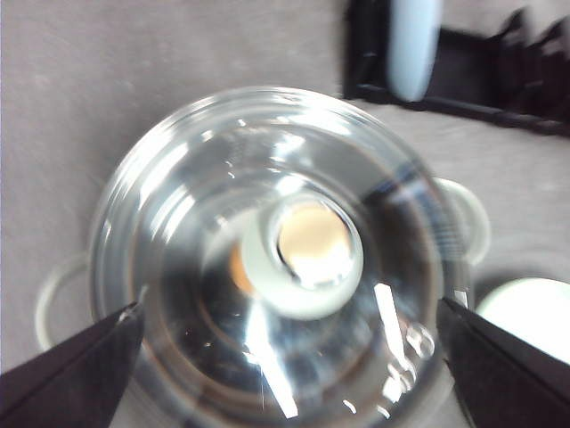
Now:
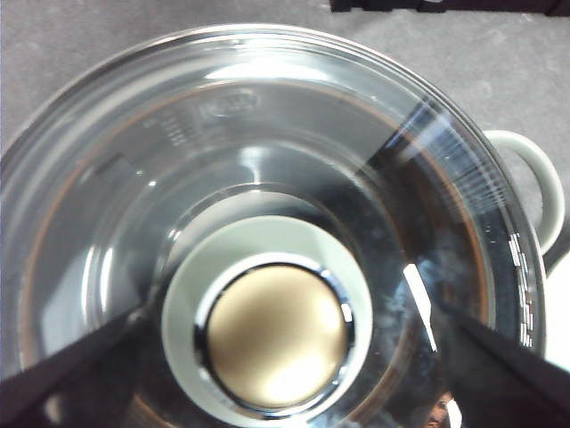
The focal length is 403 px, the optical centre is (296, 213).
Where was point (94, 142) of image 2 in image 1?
[199, 144]
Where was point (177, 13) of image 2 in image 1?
[235, 82]
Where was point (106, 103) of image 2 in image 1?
[213, 122]
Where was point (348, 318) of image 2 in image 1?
[351, 243]
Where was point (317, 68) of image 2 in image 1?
[340, 124]
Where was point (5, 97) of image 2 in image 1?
[100, 117]
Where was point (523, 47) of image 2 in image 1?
[476, 143]
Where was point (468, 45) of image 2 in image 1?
[438, 136]
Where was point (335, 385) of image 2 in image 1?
[341, 276]
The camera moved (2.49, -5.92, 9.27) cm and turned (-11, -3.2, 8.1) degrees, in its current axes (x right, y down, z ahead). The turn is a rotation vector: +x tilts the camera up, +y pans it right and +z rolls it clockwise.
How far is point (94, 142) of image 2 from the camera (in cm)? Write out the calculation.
Match in image 1: (199, 144)
Lens distortion: small
Without the rotation = (199, 144) rotated by (11, 3.2, -8.1) degrees = (204, 76)
Parallax in x = 204 - 94 = 110 px
Pixels from centre = 204 - 296 = -92 px
Depth = (focal length * move right - pixels from centre * move ahead) / parallax = (403 * 2.49 - (-92) * 9.27) / 110 = (1003.47 - (-852.84)) / 110 = 1856.31 / 110 = 16.9 cm
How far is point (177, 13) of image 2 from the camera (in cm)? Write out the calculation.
Match in image 1: (235, 82)
Lens distortion: small
Without the rotation = (235, 82) rotated by (11, 3.2, -8.1) degrees = (229, 1)
Parallax in x = 229 - 177 = 52 px
Pixels from centre = 229 - 296 = -67 px
Depth = (focal length * move right - pixels from centre * move ahead) / parallax = (403 * 2.49 - (-67) * 9.27) / 52 = (1003.47 - (-621.09)) / 52 = 1624.56 / 52 = 31.2 cm
